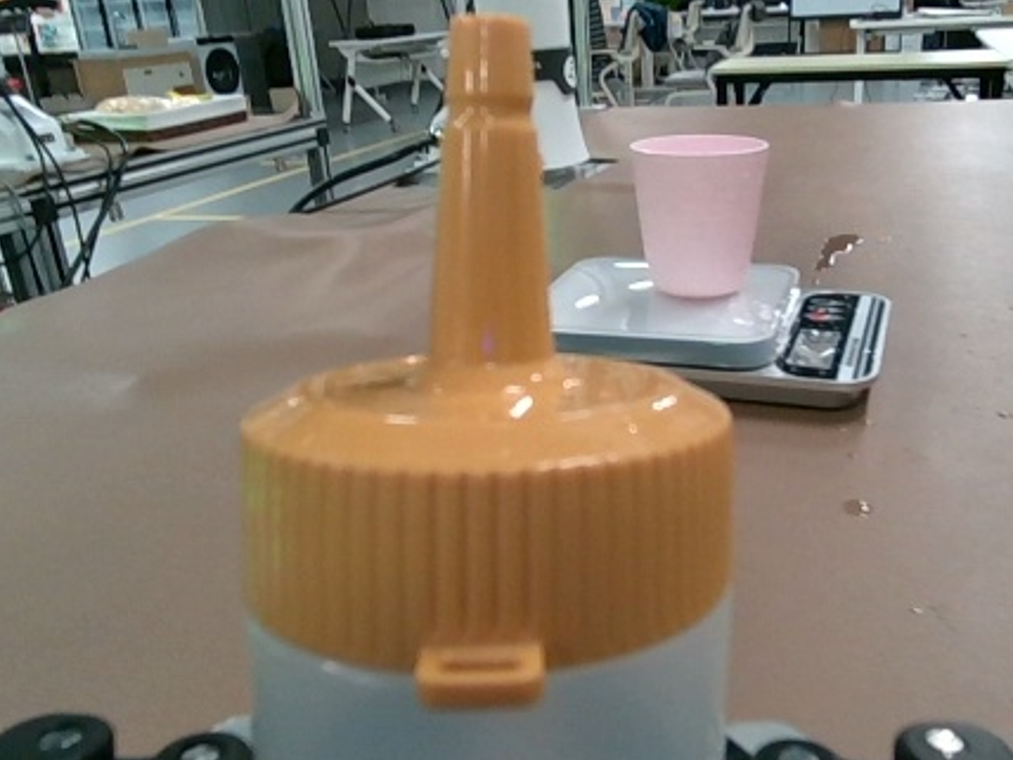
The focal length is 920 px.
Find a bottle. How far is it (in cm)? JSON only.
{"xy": [491, 517], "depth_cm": 8.0}
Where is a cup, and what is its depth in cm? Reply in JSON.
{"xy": [694, 181], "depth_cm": 48.8}
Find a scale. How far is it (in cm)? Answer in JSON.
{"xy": [779, 344], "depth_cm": 49.0}
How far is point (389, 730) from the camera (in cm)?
8.2
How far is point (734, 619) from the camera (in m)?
0.31
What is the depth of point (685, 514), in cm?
8.8
